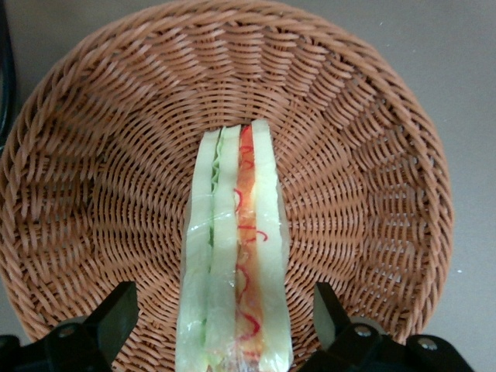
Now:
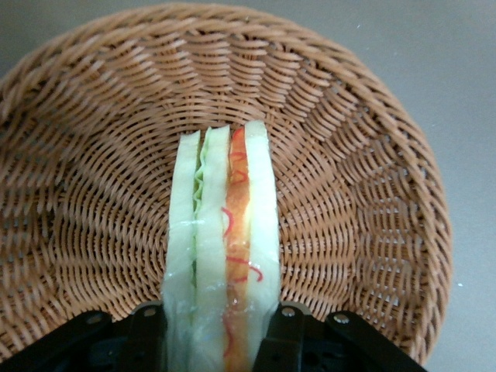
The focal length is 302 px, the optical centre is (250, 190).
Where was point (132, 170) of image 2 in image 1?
[166, 146]
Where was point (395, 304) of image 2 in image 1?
[397, 281]
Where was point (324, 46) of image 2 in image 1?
[349, 42]
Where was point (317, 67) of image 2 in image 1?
[341, 60]
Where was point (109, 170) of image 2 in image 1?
[145, 145]
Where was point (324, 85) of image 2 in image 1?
[346, 77]
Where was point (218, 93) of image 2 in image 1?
[248, 80]
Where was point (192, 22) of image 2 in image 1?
[232, 15]
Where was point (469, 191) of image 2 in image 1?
[474, 185]
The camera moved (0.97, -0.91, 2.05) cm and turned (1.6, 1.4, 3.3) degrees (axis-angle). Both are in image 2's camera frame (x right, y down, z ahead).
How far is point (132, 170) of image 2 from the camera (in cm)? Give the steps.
In image 1: (166, 146)
Lens distortion: small
With the camera's turn undone = (166, 146) rotated by (-1.6, -1.4, -3.3) degrees = (156, 159)
Shift in x = 156 - 132 = 24 px
Pixels from centre = 156 - 250 = -94 px
Depth = (focal length · move right - pixels from centre · move ahead) / shift = (302 · 0.97 - (-94) · 2.05) / 24 = (292.94 - (-192.7)) / 24 = 485.64 / 24 = 20.2 cm
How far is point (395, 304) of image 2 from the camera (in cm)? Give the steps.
In image 1: (397, 281)
Lens distortion: small
With the camera's turn undone = (397, 281) rotated by (-1.6, -1.4, -3.3) degrees = (394, 281)
Shift in y = 281 - 304 = -23 px
Pixels from centre = 281 - 190 = 91 px
Depth = (focal length · move down - pixels from centre · move ahead) / shift = (302 · (-0.91) - 91 · 2.05) / (-23) = (-274.82 - 186.55) / (-23) = -461.37 / (-23) = 20.1 cm
